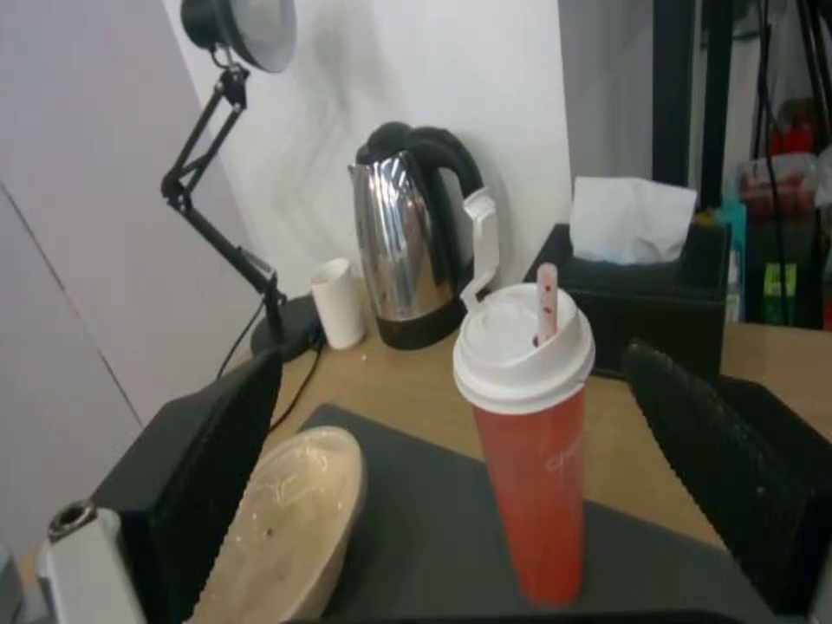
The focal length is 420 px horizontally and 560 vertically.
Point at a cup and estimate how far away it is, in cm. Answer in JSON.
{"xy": [334, 284], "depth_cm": 65.2}
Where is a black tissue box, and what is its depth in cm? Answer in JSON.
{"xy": [668, 304], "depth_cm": 42.1}
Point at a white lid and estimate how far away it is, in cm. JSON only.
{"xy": [507, 375], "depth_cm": 24.6}
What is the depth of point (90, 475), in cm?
100.8
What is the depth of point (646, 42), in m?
0.653
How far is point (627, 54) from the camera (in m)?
0.612
